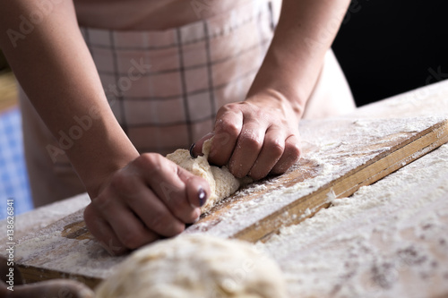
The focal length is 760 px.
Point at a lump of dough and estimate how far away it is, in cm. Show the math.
Position in the image: (208, 174)
Edges: (177, 149), (229, 194)
Size in pixels = √((229 − 177)² + (194 − 149)²) = 69 px
True size ≈ 5.5 cm
Distance = focal length × true size ÷ size in pixels = 760 × 5.5 ÷ 69 = 60.6 cm
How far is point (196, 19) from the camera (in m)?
0.796
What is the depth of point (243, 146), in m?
0.610
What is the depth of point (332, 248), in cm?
50.7
